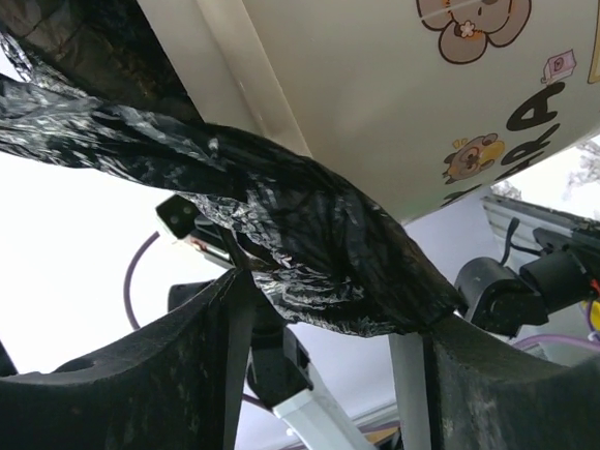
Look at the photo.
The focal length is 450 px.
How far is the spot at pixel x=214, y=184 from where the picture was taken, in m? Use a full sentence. The z-distance from the camera to the spot at pixel x=214, y=184 is 0.102 m.
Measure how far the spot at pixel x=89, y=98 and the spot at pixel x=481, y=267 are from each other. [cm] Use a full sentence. The 3D distance between the spot at pixel x=89, y=98 and the spot at pixel x=481, y=267 comes to 48.0 cm.
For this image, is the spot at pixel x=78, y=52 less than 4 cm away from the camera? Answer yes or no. no
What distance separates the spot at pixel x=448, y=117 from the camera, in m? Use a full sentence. The distance between the lens and the spot at pixel x=448, y=117 is 0.119 m.
